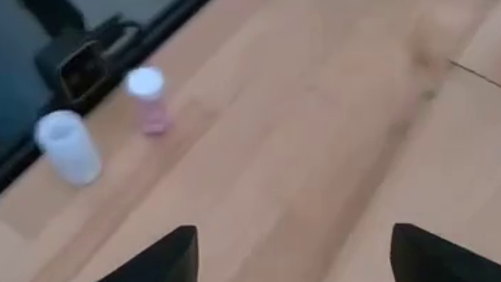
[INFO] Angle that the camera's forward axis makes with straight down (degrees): 32°
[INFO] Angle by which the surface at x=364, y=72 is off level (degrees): 0°
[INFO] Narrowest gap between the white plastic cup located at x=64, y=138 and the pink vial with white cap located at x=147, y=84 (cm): 4.0 cm
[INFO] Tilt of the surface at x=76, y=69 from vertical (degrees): 8°
